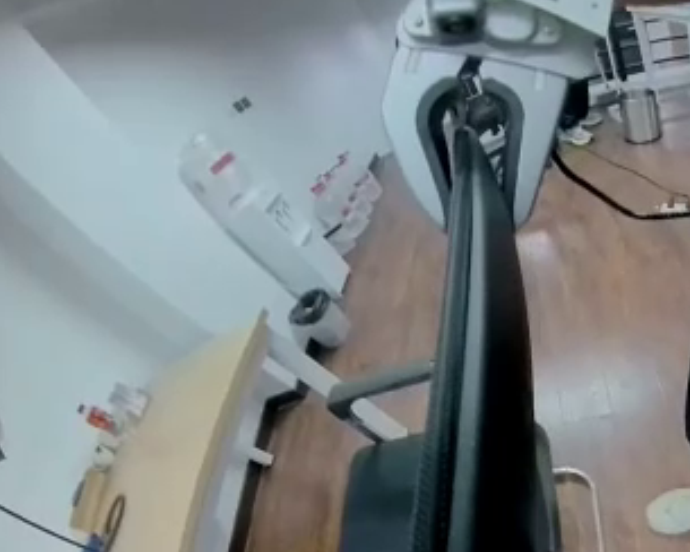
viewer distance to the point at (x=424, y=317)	1757 millimeters
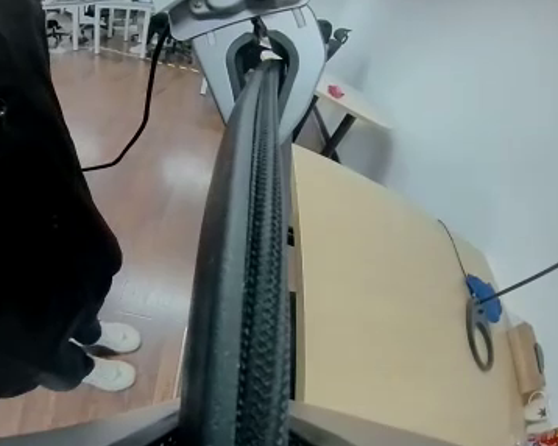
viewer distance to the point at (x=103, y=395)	571 millimeters
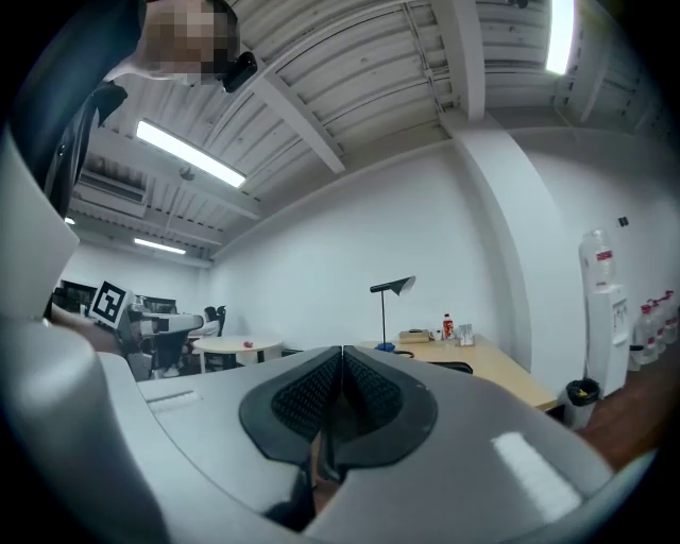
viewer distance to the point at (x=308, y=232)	2115 millimeters
